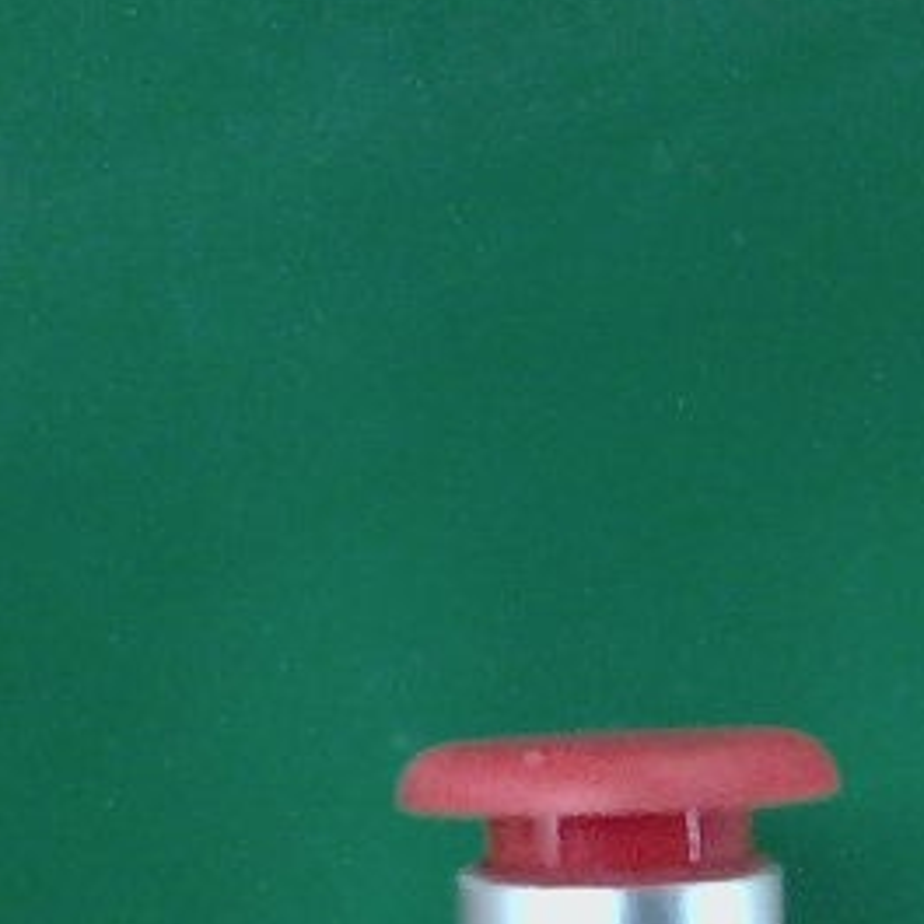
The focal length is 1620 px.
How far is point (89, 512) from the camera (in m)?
0.184
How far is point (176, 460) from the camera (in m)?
0.184
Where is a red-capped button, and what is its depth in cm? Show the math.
Location: (596, 803)
Edges: (616, 731), (623, 881)
Apparent size = sqrt((623 - 616)^2 + (881 - 731)^2) = 150 px
Physical size ≈ 1.3 cm
Depth = focal length * physical size / apparent size = 1620 * 1.3 / 150 = 14.0 cm
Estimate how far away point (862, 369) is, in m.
0.188
